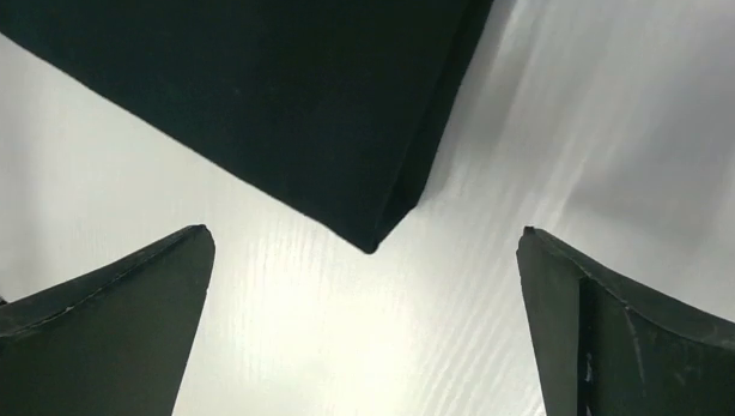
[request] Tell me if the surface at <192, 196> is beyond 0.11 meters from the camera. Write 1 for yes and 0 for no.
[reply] 1
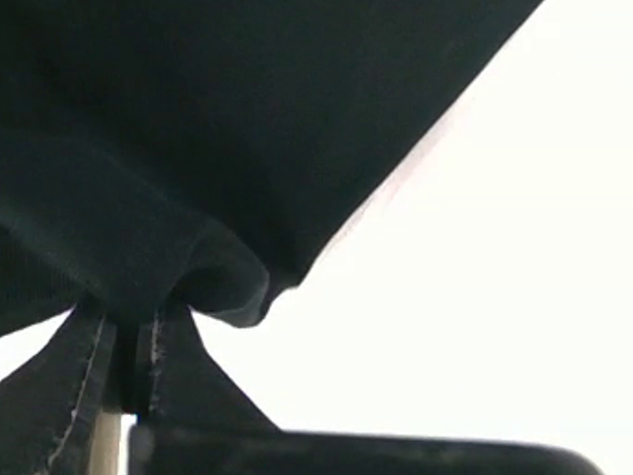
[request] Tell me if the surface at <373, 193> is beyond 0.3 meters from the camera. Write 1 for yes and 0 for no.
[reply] 0
